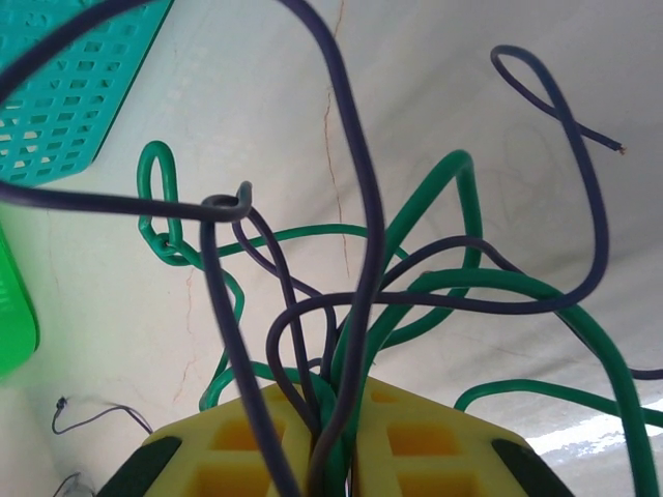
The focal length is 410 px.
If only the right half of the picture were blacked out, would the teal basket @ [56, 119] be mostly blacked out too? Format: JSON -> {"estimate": "no"}
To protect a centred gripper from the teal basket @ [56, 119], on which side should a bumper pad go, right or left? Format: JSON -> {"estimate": "left"}
